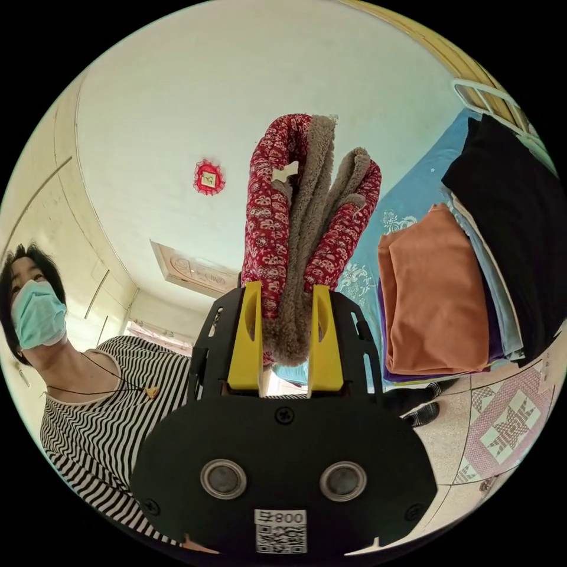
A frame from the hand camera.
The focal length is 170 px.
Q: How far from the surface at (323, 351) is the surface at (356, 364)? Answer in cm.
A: 1.6
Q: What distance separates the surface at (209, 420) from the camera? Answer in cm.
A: 4.1
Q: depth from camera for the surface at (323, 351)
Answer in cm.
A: 7.2
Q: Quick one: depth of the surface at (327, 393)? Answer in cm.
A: 6.0
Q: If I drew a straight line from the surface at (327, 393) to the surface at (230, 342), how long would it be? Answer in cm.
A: 4.9
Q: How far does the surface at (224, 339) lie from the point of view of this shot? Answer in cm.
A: 7.5
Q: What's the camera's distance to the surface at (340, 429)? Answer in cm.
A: 4.0
